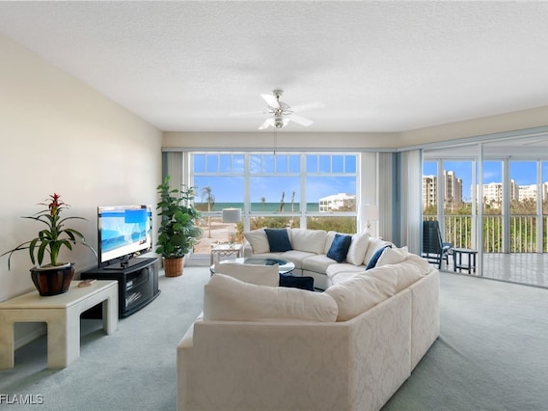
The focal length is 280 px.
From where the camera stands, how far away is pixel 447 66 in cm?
285

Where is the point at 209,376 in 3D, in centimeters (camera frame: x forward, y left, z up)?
(155, 35, -95)

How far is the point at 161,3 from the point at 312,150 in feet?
13.7

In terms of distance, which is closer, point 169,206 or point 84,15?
point 84,15

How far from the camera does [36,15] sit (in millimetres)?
2226

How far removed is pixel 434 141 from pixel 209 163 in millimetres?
4674

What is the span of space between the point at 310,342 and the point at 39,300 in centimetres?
237

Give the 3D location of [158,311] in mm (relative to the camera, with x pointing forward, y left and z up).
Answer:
(3489, 1419, -1310)

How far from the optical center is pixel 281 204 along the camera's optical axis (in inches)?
244

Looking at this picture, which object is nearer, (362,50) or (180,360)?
(180,360)

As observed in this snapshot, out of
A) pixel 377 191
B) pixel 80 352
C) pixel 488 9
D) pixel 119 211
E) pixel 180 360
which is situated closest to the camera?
pixel 180 360

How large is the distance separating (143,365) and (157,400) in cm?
52

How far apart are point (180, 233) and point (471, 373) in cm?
438

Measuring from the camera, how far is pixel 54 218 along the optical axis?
8.64ft

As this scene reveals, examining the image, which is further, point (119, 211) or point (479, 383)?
point (119, 211)

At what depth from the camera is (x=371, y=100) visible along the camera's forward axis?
394cm

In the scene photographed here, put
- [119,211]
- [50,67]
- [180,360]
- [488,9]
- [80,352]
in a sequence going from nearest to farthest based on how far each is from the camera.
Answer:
[180,360], [488,9], [80,352], [50,67], [119,211]

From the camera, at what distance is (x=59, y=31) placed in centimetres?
242

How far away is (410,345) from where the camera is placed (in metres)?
2.06

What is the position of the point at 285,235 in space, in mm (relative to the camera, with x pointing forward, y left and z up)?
(5097, -216, -563)

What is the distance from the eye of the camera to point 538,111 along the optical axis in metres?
4.13

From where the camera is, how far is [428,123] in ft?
16.7

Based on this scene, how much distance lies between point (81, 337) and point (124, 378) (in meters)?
1.06
